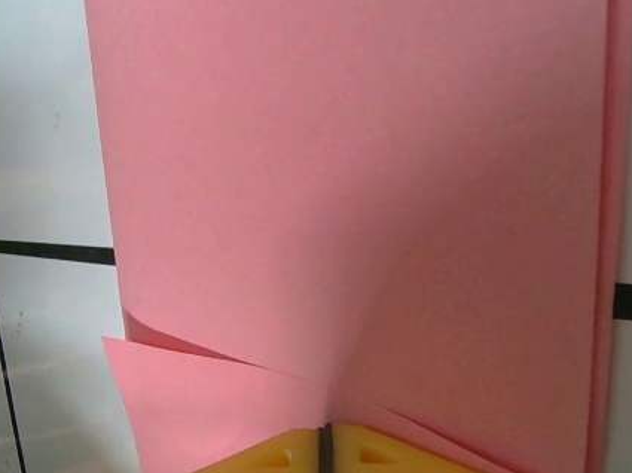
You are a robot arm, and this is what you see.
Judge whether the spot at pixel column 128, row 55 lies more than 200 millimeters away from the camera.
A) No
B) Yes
A
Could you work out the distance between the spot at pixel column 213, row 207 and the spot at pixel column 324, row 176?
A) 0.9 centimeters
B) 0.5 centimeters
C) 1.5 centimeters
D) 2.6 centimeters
D
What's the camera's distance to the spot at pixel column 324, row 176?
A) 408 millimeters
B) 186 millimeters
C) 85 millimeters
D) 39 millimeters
C
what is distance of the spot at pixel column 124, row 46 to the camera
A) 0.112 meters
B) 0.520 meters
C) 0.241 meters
A
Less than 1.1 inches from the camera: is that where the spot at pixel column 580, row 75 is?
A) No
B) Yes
A
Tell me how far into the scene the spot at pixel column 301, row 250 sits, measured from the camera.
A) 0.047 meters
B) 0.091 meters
B
